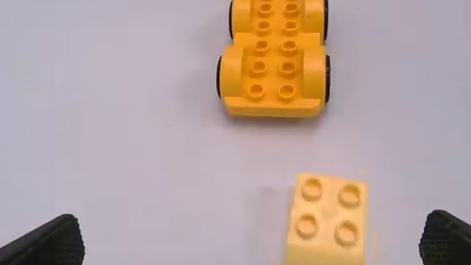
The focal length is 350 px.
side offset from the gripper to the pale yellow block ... right: 0.029 m
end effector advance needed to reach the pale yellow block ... 0.029 m
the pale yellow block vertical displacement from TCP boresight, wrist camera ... down: 0.038 m
